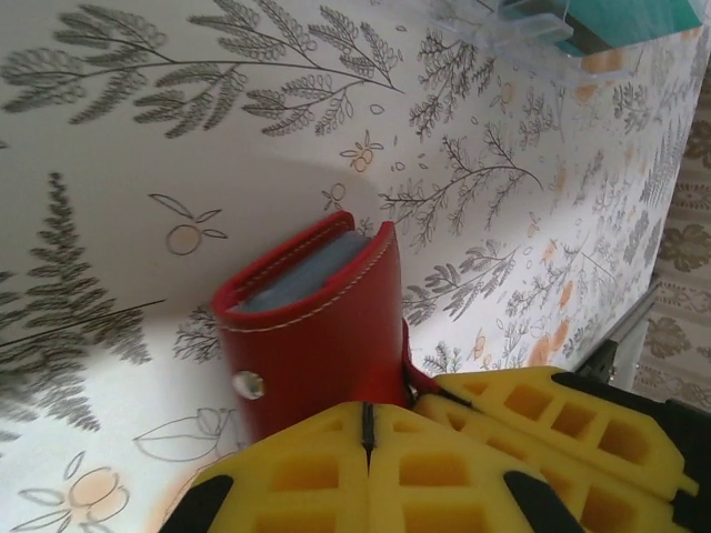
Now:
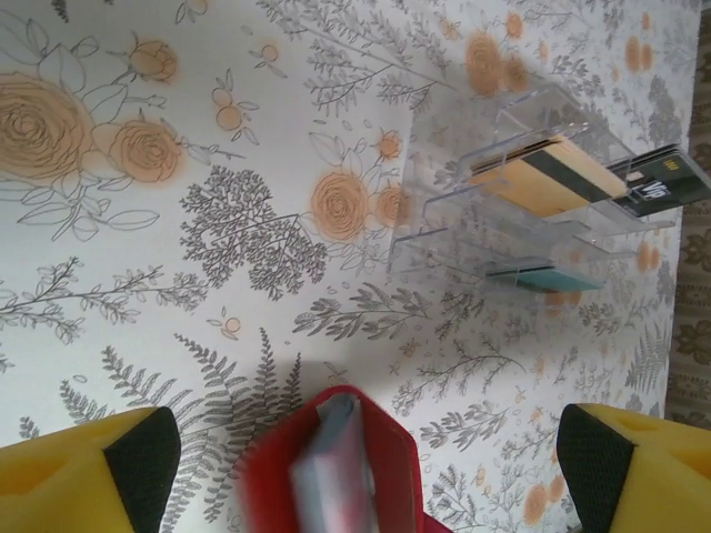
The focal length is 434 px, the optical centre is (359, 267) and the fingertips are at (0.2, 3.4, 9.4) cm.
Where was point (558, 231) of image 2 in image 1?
out of view
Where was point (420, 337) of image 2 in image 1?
[382, 130]
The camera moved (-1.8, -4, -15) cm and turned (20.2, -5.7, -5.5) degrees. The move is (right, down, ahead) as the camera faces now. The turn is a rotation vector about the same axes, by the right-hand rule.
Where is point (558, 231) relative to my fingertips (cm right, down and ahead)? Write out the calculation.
Match in image 1: out of view, so can't triangulate
Depth ≈ 30.1 cm
Right of the camera = (x − centre x) × depth ÷ focal length = (558 − 359) × 30.1 ÷ 434 = 13.8 cm
Down from the camera = (y − centre y) × depth ÷ focal length = (231 − 267) × 30.1 ÷ 434 = -2.5 cm
From the fingertips = (right, down, depth) − fingertips = (13.8, -2.5, 30.1) − (0.2, 3.4, 9.4) = (13.6, -5.9, 20.7) cm
Would the fingertips close on that exact spot? no
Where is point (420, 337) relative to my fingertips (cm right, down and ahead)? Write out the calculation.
Match in image 1: (382, 130)
Lens distortion: small
Corrected for the turn = (382, 130) rotated by (-20.2, 5.7, 5.5) degrees = (429, 291)
Parallax in y = 291 − 337 = -46 px
Pixels from centre = 291 − 267 = 24 px
Depth = (focal length × move down − pixels from centre × move ahead) ÷ parallax = (434 × (-4) − 24 × (-15)) ÷ (-46) = (-1736 − (-360)) ÷ (-46) = -1376 ÷ (-46) = 29.9 cm
Right of the camera = (x − centre x) × depth ÷ focal length = (420 − 359) × 29.9 ÷ 434 = 4.2 cm
Down from the camera = (y − centre y) × depth ÷ focal length = (337 − 267) × 29.9 ÷ 434 = 4.8 cm
From the fingertips = (right, down, depth) − fingertips = (4.2, 4.8, 29.9) − (0.2, 3.4, 9.4) = (4.0, 1.4, 20.5) cm
Would the fingertips close on that exact spot? no
